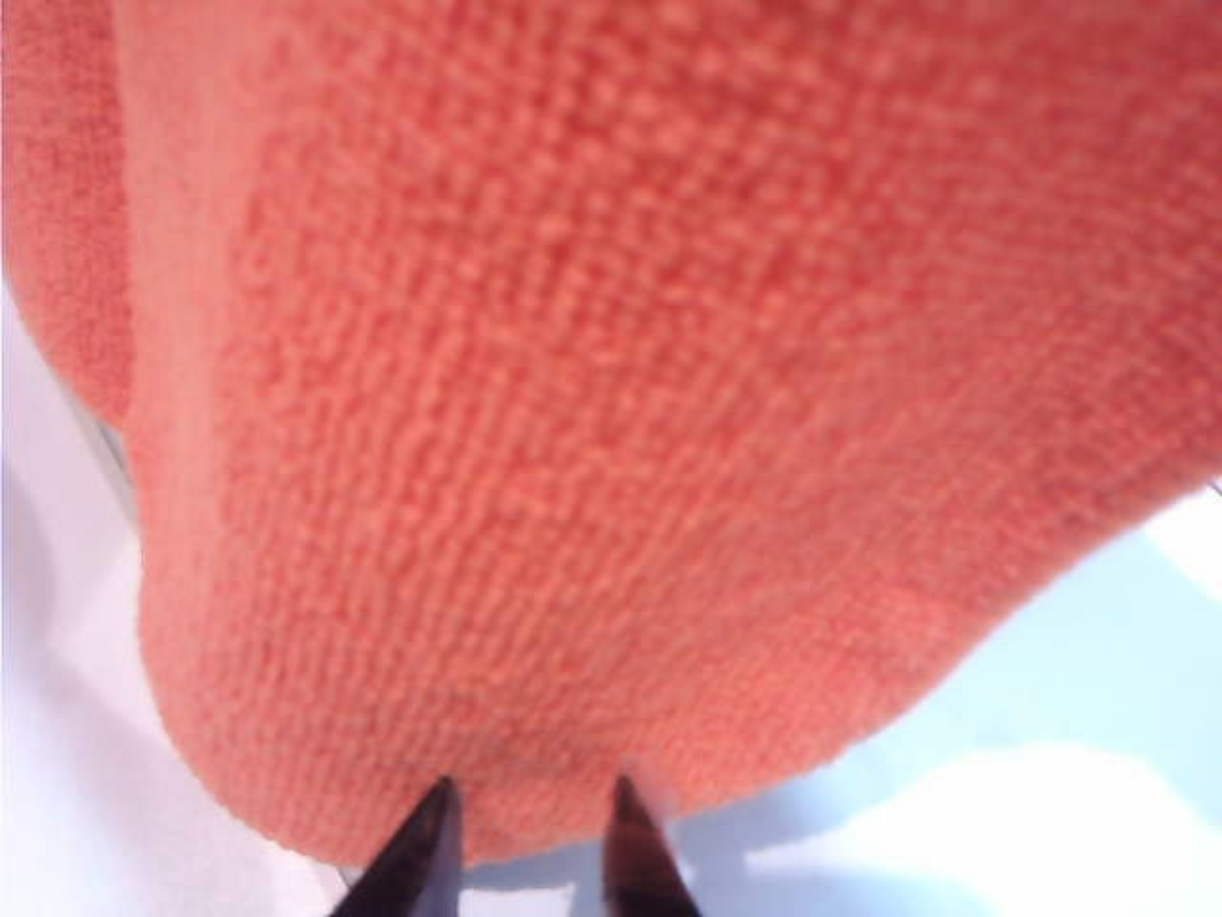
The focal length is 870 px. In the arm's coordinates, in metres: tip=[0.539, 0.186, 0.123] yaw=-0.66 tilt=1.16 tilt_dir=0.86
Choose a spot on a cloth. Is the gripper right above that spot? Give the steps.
Cloth: pixel (604, 383)
Where the gripper would land: (541, 793)
Gap right in the image ≈ 0.002 m
Gap up in the image ≈ 0.013 m
Image right, in the arm's axes = (cos(yaw), sin(yaw)) = (cos(-0.66), sin(-0.66)) = (0.790, -0.613)
Image up, in the arm's axes = (-sin(yaw), cos(yaw)) = (0.613, 0.790)
Move = gap right × image right + gap up × image up = 0.002 × (0.790, -0.613) + 0.013 × (0.613, 0.790) = (0.010, 0.009) m
New position = tip + move = (0.539, 0.186) + (0.010, 0.009) = (0.549, 0.195) m
Length of the move = √(0.010² + 0.009²) = 0.013 m
Lined up (within 0.02 m)? 0.013 < 0.02, so yes
